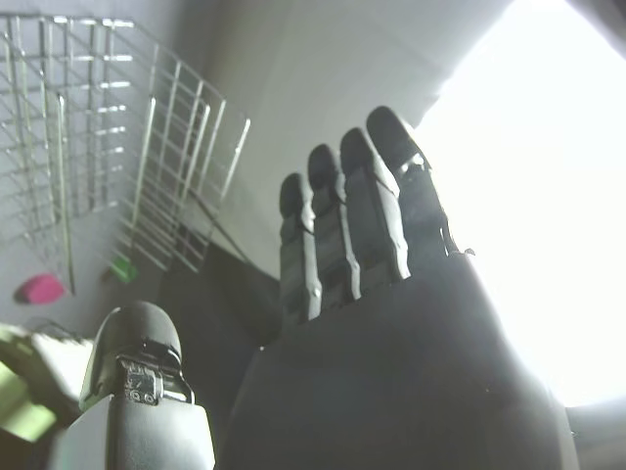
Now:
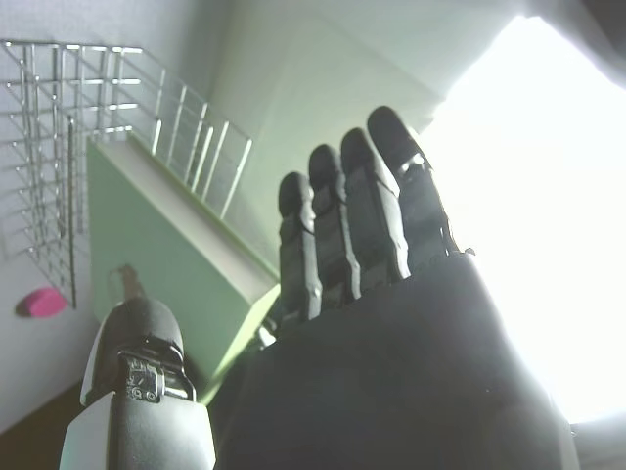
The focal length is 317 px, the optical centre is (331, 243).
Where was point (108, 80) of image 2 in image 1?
[98, 57]
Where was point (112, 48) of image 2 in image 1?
[102, 21]
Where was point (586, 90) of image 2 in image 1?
[598, 66]
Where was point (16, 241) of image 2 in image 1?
[10, 226]
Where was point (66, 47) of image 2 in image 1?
[53, 20]
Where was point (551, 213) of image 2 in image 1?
[557, 195]
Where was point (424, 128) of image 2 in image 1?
[430, 107]
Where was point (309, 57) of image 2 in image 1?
[309, 30]
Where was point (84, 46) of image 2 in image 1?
[72, 19]
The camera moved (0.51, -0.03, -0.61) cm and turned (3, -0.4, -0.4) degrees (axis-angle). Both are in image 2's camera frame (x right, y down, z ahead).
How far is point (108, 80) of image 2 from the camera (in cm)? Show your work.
Same point in image 1: (98, 57)
Lens distortion: small
Corrected for the turn = (98, 57) rotated by (-3, 0.4, 0.4) degrees = (109, 78)
Disparity in y = 78 - 80 = -2 px, too small to triangulate
Depth ≈ 28.1 cm
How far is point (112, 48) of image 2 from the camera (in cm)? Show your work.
Same point in image 1: (102, 21)
Lens distortion: small
Corrected for the turn = (102, 21) rotated by (-3, 0.4, 0.4) degrees = (115, 44)
Disparity in y = 44 - 48 = -4 px, too small to triangulate
Depth ≈ 26.7 cm
